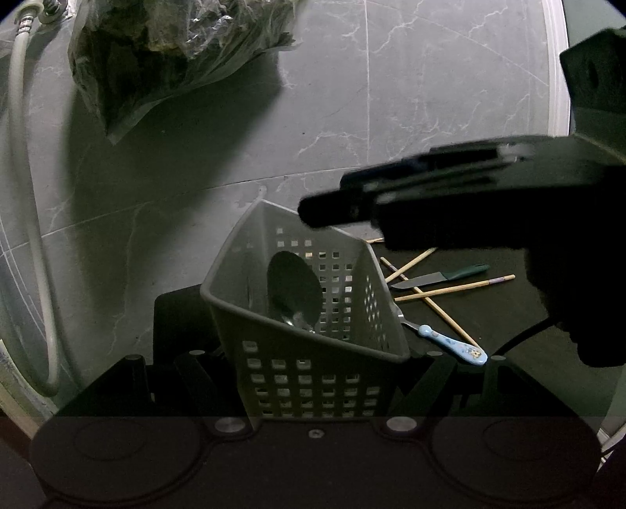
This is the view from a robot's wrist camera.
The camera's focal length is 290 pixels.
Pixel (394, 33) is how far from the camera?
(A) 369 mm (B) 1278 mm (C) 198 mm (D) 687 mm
(A)
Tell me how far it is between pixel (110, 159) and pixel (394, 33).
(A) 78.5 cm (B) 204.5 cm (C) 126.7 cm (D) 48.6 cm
(D)
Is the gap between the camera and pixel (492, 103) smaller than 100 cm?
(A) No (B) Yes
(B)
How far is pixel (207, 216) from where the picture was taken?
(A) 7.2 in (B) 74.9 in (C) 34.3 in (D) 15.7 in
(D)
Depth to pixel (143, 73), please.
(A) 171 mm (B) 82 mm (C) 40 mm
(A)
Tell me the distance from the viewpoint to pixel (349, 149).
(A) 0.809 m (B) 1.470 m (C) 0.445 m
(C)
